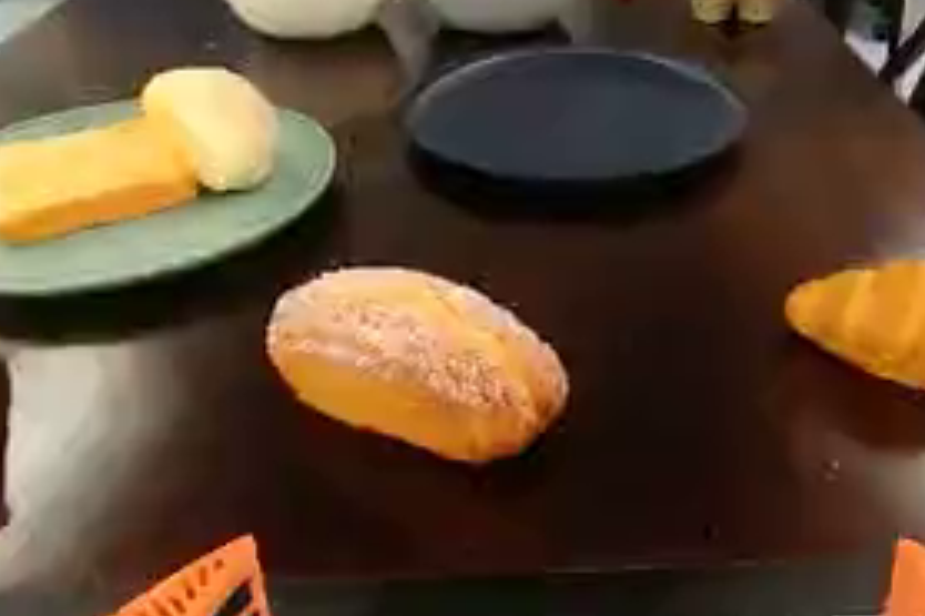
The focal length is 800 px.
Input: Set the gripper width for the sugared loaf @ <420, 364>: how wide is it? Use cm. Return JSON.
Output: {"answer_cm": 6.7}
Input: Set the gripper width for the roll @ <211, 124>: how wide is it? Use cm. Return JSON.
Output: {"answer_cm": 5.5}
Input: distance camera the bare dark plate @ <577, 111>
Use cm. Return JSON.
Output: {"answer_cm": 60.5}
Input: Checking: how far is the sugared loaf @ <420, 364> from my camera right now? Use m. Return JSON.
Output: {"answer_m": 0.300}
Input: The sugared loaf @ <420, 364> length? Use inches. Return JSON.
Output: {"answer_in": 4.9}
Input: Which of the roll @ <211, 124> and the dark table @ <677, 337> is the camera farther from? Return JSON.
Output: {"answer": "roll"}
